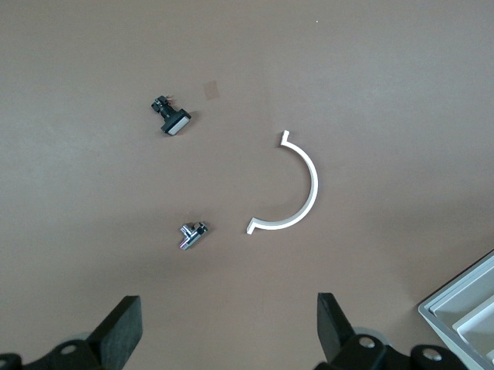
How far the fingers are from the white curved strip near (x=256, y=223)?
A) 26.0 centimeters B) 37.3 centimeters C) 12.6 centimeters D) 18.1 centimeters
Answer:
B
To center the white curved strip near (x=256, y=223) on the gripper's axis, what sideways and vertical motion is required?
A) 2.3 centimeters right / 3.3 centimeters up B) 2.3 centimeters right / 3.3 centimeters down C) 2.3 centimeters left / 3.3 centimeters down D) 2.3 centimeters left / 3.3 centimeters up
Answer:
B
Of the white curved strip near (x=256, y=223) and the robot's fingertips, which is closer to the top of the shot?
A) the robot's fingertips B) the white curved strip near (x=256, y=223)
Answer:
B
